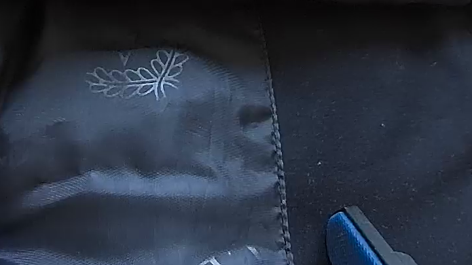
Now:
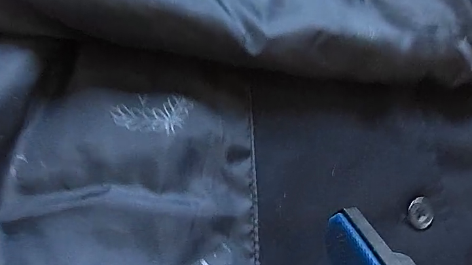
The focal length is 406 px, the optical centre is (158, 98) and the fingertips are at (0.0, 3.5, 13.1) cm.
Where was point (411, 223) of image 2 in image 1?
out of view
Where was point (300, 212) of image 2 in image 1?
[340, 184]
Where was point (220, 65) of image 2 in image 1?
out of view
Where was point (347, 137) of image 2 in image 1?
[394, 76]
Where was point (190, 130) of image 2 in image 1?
[187, 91]
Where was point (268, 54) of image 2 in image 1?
out of view
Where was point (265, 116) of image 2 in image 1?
[285, 62]
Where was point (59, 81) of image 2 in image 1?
[25, 49]
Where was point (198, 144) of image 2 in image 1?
[200, 109]
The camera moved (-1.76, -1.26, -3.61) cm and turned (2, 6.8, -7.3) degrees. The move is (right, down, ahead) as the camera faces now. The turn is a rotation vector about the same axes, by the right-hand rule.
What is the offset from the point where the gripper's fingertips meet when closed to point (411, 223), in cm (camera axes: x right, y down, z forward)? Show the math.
Same point in image 1: out of view, so can't triangulate
Depth ~ 15.0 cm
Right of the camera ~ 11.4 cm
Down from the camera ~ 5.6 cm
From the fingertips = (right, down, depth) - fingertips = (11.4, 5.6, 15.0) - (0.0, 3.5, 13.1) = (11.4, 2.1, 1.9) cm
Would closing now pinch that exact spot? no
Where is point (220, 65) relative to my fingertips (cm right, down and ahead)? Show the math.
Same point in image 1: out of view, so can't triangulate
Depth ~ 17.3 cm
Right of the camera = (x - centre x) * depth / focal length = (220 - 158) * 17.3 / 406 = 2.6 cm
Down from the camera = (y - centre y) * depth / focal length = (65 - 98) * 17.3 / 406 = -1.4 cm
From the fingertips = (right, down, depth) - fingertips = (2.6, -1.4, 17.3) - (0.0, 3.5, 13.1) = (2.6, -4.9, 4.2) cm
Would closing now pinch that exact spot? no
